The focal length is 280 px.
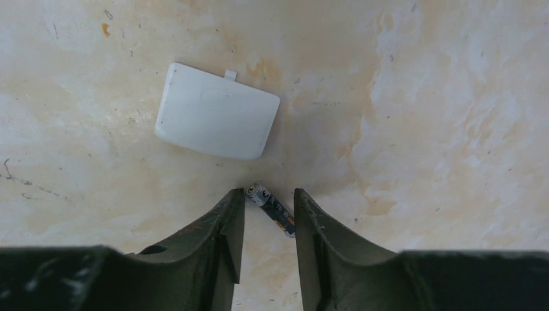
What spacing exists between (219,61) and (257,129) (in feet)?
0.114

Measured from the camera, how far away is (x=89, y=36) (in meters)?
0.104

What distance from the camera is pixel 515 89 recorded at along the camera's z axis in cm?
15.6

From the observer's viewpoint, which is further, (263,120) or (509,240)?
(509,240)

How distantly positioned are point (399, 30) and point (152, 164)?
13.1cm

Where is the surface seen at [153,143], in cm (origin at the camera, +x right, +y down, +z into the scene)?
(-5.6, -0.6, 12.9)

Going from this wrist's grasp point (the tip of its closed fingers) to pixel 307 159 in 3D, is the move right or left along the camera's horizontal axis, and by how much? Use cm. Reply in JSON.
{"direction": "right", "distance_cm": 2.1}

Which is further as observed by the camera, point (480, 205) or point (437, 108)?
point (480, 205)

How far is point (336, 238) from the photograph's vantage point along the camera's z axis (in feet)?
0.276

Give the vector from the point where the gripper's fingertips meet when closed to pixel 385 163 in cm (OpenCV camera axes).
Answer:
(6.8, -1.7, 1.3)

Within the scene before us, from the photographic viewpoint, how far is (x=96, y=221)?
0.142m

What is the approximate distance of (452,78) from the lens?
14.4 centimetres

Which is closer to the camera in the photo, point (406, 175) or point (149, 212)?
point (149, 212)

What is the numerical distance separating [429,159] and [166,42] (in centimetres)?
15.5

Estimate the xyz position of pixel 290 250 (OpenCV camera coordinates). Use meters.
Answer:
(0.010, 0.060, 0.180)

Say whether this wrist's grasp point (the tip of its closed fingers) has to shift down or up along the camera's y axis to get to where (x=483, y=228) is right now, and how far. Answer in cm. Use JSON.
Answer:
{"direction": "down", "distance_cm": 3.4}

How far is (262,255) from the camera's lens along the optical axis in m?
0.178

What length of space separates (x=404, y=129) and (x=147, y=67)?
0.431 feet

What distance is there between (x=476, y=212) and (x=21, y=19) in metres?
0.273

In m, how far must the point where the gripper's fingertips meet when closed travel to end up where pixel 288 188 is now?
0.014

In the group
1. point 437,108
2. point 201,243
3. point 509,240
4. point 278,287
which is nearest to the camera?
point 201,243

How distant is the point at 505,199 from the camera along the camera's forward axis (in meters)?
0.201

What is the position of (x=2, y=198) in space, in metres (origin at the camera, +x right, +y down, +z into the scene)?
(-0.124, 0.019, 0.126)

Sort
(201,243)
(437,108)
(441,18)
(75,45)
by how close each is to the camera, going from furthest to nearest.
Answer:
(437,108)
(441,18)
(75,45)
(201,243)

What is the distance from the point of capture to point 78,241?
0.145 metres

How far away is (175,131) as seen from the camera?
125mm

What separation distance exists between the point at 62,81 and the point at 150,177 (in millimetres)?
53
